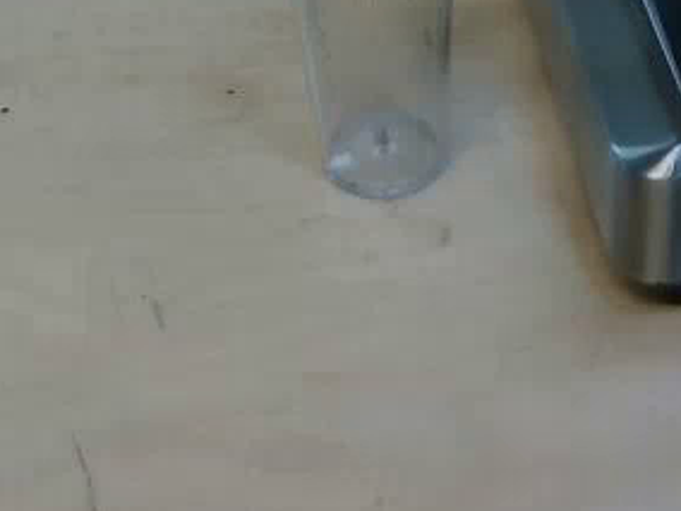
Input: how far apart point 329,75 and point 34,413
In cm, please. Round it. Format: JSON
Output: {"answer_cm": 13}
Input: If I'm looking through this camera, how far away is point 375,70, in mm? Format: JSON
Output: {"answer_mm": 419}
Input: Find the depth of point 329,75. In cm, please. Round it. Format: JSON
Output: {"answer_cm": 43}
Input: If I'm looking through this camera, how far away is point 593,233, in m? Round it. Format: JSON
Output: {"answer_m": 0.44}
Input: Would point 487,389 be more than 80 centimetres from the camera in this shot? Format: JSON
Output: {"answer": false}
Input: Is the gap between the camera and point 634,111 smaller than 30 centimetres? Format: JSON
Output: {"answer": false}
